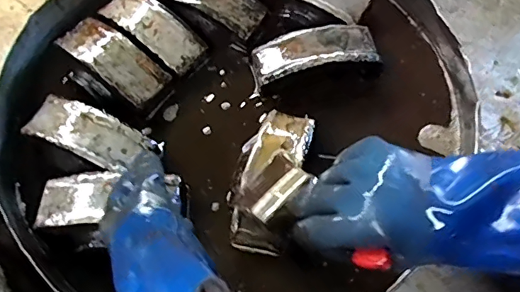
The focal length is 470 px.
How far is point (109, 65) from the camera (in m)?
0.591
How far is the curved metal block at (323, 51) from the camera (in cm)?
59.9
